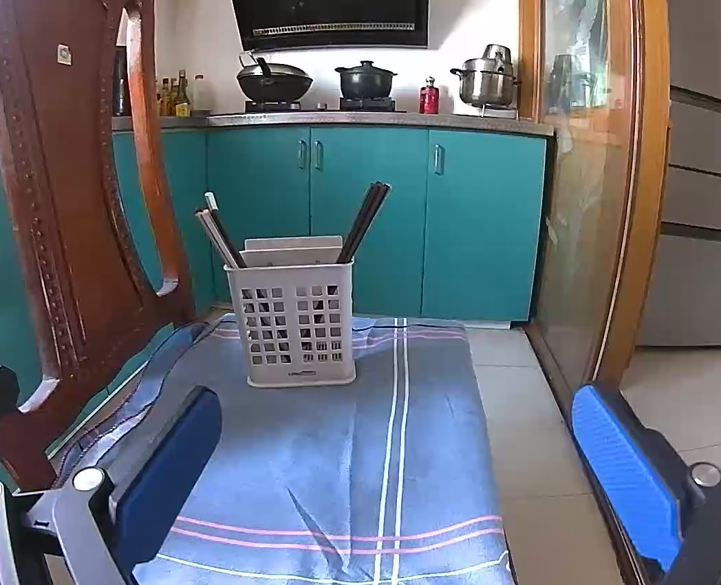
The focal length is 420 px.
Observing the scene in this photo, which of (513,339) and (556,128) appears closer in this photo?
(556,128)

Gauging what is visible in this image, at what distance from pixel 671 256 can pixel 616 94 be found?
2.371 feet

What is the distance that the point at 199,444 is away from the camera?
0.098 metres

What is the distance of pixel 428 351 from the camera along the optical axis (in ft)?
1.789

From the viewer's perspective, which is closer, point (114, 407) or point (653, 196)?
point (114, 407)

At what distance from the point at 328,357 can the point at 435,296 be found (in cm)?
112.2

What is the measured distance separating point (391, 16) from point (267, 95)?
2.148ft

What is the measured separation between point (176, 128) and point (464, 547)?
1.430 metres

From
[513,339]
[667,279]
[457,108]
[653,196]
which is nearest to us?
[653,196]

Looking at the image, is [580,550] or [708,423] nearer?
[580,550]

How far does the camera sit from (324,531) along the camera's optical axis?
0.299 metres

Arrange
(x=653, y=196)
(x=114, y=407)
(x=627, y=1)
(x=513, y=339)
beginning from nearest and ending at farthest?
(x=114, y=407)
(x=627, y=1)
(x=653, y=196)
(x=513, y=339)

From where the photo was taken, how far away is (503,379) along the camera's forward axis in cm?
129.1

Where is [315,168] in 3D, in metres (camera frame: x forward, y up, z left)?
(1.463, 0.442, 0.166)

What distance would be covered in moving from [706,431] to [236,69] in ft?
7.989

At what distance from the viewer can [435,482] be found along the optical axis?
337mm

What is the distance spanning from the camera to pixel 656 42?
0.763 metres

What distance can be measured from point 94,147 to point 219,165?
1.173 meters

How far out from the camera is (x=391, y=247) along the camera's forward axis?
5.017 ft

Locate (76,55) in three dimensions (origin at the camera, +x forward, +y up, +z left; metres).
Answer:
(0.341, 0.257, 0.331)

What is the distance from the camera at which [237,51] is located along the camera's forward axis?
1789 millimetres

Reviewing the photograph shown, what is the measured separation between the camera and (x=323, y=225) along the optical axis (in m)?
1.538

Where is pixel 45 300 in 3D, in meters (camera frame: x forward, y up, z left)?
(0.318, -0.012, 0.299)
